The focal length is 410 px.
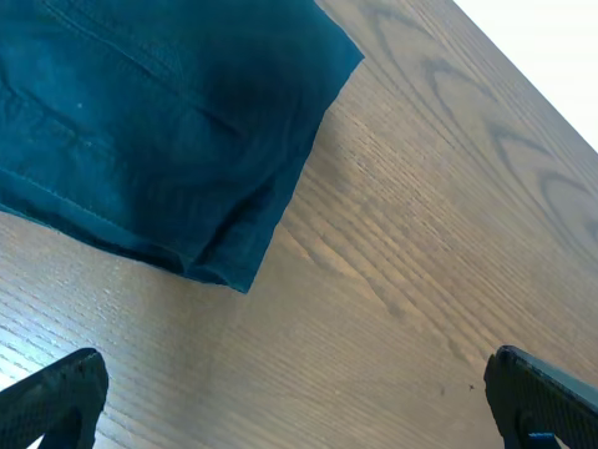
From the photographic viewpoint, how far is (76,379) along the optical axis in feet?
0.270

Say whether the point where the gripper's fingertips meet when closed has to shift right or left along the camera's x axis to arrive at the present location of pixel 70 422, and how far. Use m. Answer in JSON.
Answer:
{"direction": "left", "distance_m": 0.046}

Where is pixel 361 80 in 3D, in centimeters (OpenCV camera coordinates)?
(6.1, -14.1, 39.5)

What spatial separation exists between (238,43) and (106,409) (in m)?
0.268

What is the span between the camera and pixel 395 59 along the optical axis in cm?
41.8

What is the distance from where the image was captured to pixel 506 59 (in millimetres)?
493

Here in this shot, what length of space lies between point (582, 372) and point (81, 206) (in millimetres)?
568

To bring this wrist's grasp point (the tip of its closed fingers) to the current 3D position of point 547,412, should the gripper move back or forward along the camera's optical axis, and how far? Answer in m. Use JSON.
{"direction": "back", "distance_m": 0.022}

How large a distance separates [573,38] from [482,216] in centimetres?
21.0

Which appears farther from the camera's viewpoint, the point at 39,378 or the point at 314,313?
the point at 314,313

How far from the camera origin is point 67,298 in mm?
266

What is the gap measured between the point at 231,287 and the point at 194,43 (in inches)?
6.98

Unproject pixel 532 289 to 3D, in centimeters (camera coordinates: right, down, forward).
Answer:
(27.1, 7.6, 46.6)

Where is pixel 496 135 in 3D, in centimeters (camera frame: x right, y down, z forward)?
(23.0, -10.4, 47.0)

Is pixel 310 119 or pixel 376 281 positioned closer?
pixel 310 119

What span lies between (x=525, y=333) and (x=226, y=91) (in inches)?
16.15

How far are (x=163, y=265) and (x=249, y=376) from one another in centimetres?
10.9

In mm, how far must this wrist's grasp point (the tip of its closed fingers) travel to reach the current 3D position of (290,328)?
244

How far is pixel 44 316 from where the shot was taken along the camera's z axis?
0.259 m

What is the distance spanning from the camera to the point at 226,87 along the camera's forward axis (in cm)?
28.2

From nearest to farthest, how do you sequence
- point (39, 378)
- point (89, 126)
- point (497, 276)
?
point (39, 378), point (89, 126), point (497, 276)

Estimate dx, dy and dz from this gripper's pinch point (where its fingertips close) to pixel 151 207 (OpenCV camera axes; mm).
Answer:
(-92, -45, 158)

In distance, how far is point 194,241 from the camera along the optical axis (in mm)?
261

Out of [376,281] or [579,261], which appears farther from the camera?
[579,261]

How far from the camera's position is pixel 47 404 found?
73mm

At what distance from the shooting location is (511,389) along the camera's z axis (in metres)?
0.085

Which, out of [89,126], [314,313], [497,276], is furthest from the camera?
[497,276]
